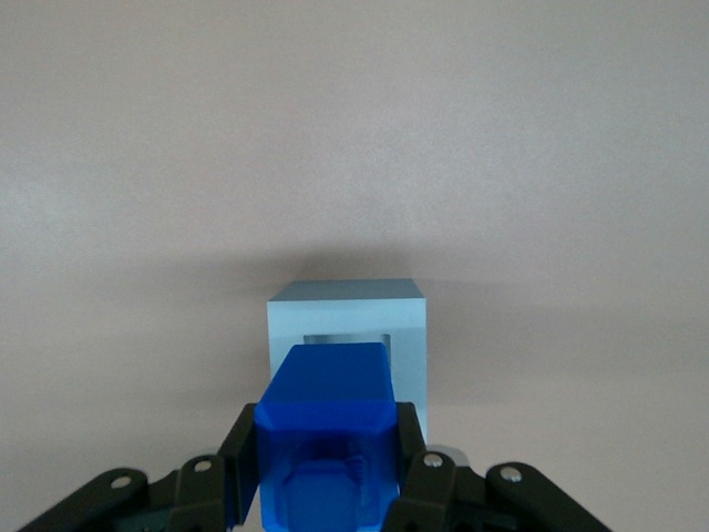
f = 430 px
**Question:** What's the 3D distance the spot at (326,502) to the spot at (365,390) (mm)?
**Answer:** 38 millimetres

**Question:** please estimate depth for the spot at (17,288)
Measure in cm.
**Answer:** 32.4 centimetres

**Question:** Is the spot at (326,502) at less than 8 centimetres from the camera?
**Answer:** no

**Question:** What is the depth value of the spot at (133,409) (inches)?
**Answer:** 13.2 inches

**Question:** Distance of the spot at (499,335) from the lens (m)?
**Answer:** 0.322 metres

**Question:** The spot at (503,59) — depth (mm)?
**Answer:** 300 millimetres

